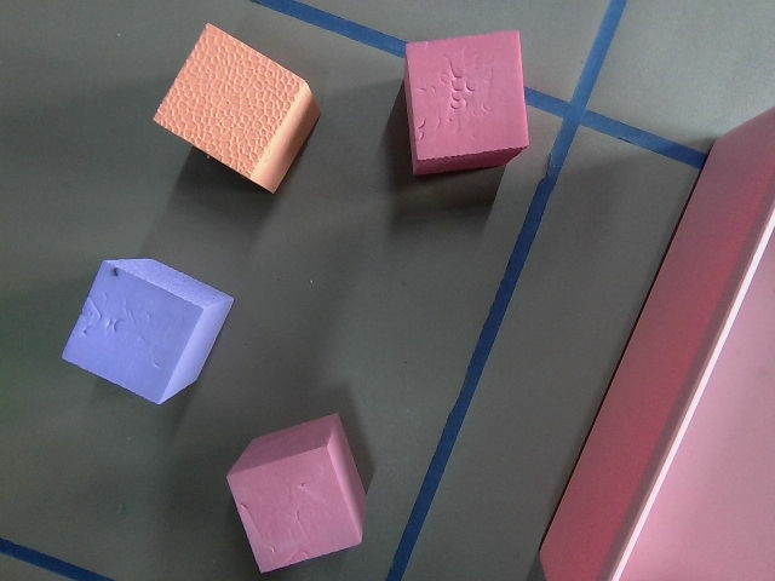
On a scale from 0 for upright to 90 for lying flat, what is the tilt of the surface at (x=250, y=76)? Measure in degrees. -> 89
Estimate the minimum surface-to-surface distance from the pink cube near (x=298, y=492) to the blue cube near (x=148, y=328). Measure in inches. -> 2
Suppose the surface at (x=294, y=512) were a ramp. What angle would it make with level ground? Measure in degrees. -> 1
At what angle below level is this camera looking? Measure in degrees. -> 86
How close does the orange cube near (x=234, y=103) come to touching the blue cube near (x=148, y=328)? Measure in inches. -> 3
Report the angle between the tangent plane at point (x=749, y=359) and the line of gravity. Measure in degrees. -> 89
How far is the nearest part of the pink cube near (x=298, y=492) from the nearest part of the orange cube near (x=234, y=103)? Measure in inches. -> 6
